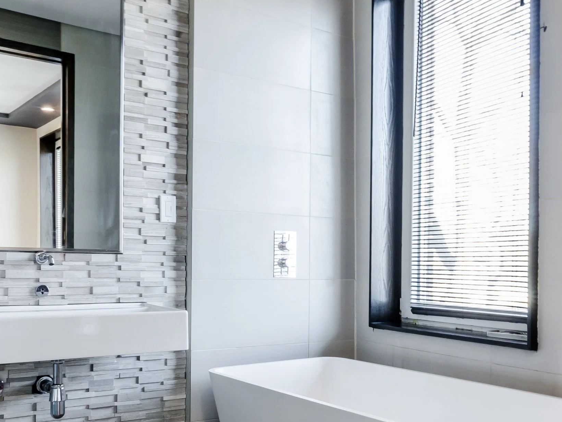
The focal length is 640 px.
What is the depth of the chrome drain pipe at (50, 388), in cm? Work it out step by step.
Endpoints: (52, 362), (59, 418)
Physical span ~ 21.7 cm
Span in the image = sqrt((59 - 52)**2 + (418 - 362)**2) = 56 px
Depth = focal length * physical span / span in the image = 640 * 21.7 / 56 = 248.0 cm
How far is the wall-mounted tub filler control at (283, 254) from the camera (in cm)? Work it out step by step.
Endpoints: (285, 231), (284, 277)
Physical span ~ 22.6 cm
Span in the image = sqrt((285 - 284)**2 + (277 - 231)**2) = 46 px
Depth = focal length * physical span / span in the image = 640 * 22.6 / 46 = 314.4 cm
